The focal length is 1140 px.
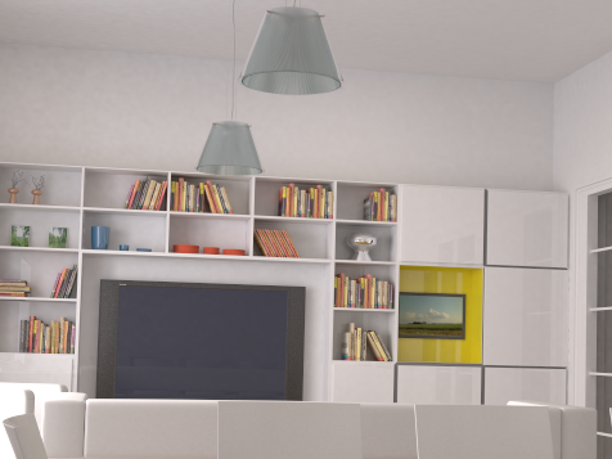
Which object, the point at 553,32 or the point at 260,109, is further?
the point at 260,109

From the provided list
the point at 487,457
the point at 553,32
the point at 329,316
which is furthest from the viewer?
the point at 329,316

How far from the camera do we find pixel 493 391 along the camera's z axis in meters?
9.33

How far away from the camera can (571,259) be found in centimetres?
951

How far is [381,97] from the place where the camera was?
9.82m

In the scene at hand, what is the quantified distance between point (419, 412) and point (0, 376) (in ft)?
18.4

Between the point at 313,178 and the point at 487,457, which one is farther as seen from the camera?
the point at 313,178

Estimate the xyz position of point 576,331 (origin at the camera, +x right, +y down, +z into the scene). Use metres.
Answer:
(2.22, 0.83, 9.29)

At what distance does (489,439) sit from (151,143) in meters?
6.11

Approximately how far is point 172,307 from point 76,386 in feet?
3.23

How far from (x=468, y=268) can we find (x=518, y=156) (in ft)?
3.96

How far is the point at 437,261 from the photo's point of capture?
30.7 ft

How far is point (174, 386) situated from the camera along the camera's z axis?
911 centimetres

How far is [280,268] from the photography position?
943 centimetres

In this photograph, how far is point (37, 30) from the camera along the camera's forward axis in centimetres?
890

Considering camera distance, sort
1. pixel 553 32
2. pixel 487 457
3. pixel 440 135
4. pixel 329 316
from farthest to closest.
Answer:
pixel 440 135 → pixel 329 316 → pixel 553 32 → pixel 487 457

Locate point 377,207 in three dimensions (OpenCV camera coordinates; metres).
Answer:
(0.59, -0.18, 9.39)

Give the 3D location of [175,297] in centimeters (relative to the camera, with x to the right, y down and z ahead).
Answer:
(-105, 55, 918)

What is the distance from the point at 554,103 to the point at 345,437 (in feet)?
22.7

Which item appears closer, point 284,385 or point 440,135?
point 284,385

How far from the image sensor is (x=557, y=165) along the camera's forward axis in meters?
9.93

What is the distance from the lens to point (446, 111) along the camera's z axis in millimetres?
9911

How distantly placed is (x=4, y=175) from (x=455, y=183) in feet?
12.3
